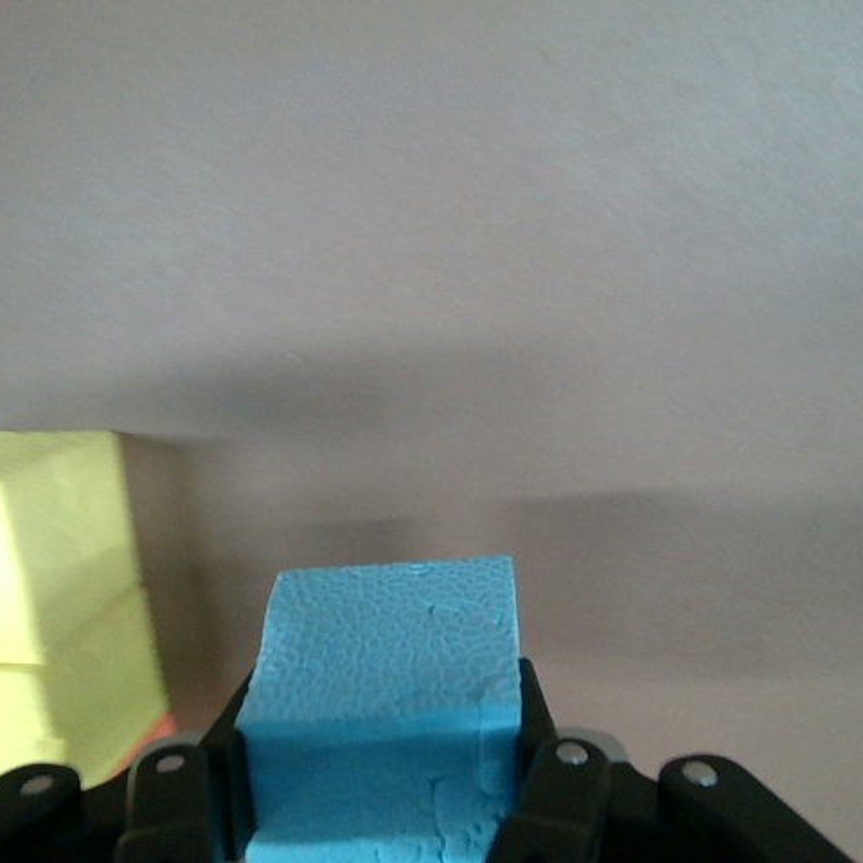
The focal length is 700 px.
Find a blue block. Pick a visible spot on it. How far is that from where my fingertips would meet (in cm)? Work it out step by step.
Where the fingertips would meet: pixel (393, 687), depth ≈ 16.4 cm
Blue block: pixel (382, 714), depth ≈ 12.7 cm
Ahead = object depth − fingertip depth = 12.7 − 16.4 = -3.7 cm
Right of the fingertips ≈ 0.0 cm
Down from the fingertips ≈ -0.9 cm
Straight-line distance = √(ahead² + right² + down²) = √((-3.7)² + 0.0² + (-0.9)²) = 3.8 cm
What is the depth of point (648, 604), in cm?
25.0
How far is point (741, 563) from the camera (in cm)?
24.2
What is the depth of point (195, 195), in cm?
23.7
